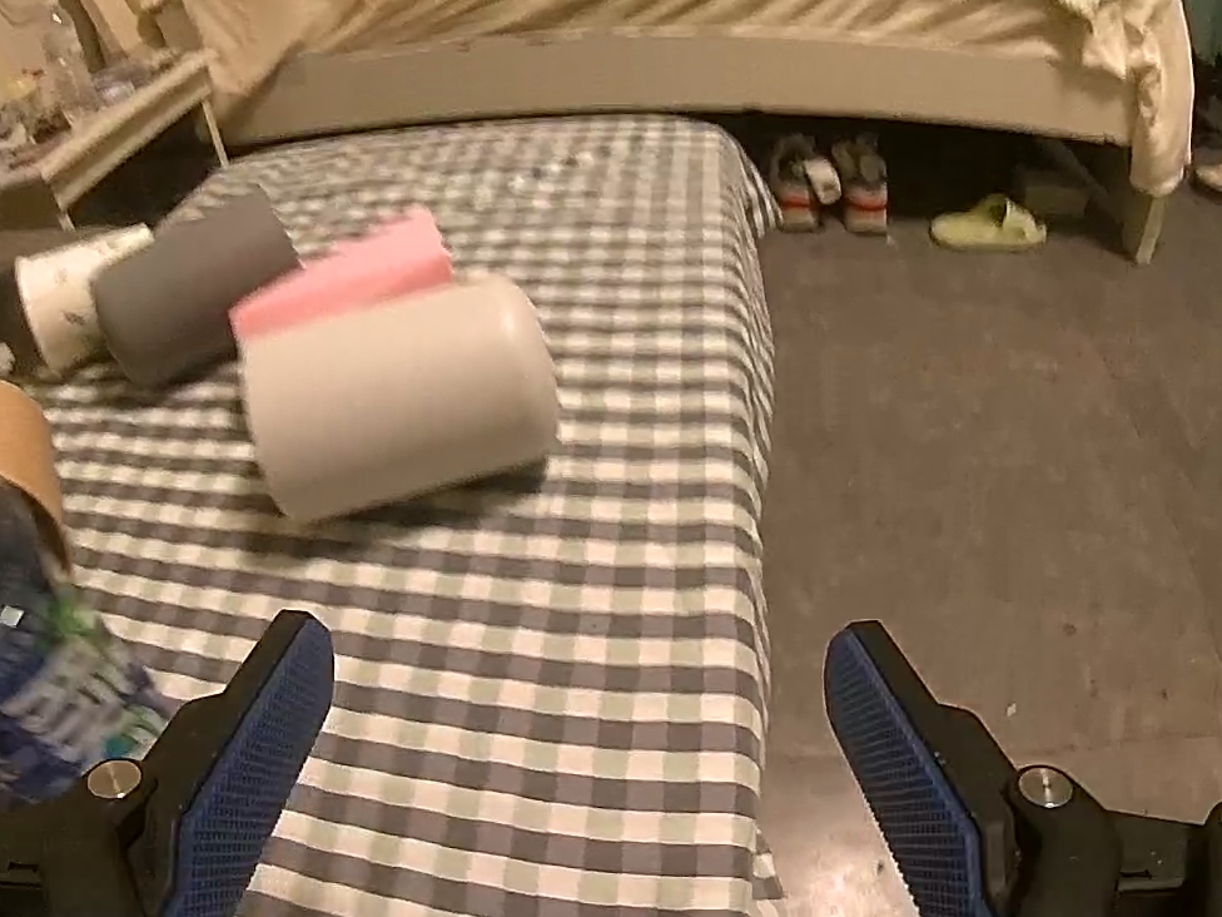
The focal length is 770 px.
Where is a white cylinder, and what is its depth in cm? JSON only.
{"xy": [418, 393], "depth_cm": 24.3}
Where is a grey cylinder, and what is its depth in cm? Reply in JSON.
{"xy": [160, 303], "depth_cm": 31.6}
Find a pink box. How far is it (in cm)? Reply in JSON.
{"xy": [405, 257], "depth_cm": 29.5}
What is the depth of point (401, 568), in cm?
25.9
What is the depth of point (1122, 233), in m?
1.24
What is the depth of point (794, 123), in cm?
136.4
